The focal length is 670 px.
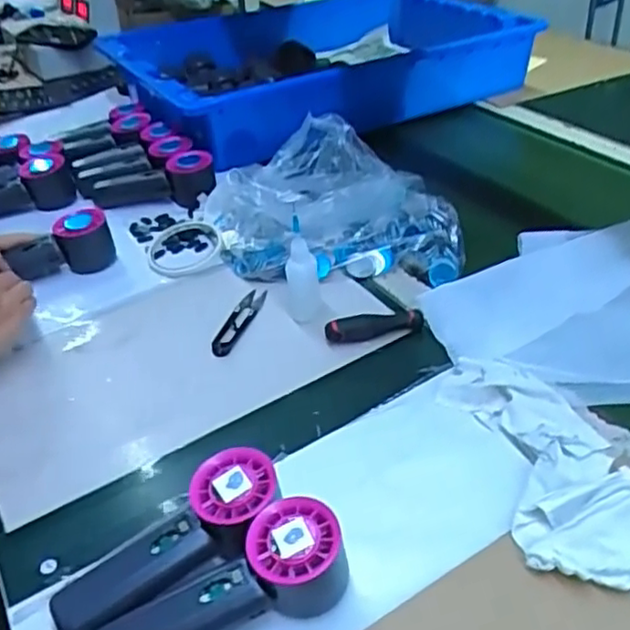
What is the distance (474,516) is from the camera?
459mm

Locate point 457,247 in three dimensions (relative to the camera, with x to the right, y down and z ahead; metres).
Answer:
(0.155, -0.073, 0.729)

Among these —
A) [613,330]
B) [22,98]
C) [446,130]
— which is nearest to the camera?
[613,330]

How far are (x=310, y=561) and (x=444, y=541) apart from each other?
10.7 cm

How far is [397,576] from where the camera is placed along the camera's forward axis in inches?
16.93

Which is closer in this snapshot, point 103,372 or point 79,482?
point 79,482

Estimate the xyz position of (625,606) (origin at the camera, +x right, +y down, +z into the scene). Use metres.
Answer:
(0.189, 0.177, 0.407)

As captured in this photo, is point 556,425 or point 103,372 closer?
point 556,425

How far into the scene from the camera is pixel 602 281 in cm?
61.9

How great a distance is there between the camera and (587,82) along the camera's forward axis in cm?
124.2

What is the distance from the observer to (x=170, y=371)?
24.23 inches

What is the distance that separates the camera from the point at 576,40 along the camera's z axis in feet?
4.097

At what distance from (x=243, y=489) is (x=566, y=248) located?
0.410 meters

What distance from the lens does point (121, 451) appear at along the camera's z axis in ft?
1.762

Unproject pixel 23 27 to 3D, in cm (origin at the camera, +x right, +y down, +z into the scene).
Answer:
(-70.7, -69.6, 162.4)

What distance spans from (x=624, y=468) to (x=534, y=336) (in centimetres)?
14.3

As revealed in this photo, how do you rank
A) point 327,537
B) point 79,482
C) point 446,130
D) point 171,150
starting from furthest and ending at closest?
point 446,130, point 171,150, point 79,482, point 327,537

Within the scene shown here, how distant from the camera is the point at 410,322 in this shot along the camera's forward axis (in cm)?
63.2

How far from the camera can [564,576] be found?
1.376 ft

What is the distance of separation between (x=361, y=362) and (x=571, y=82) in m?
0.901

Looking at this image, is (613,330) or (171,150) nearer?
(613,330)

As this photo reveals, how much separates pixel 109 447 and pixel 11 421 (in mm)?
97

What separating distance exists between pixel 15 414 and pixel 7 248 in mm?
222
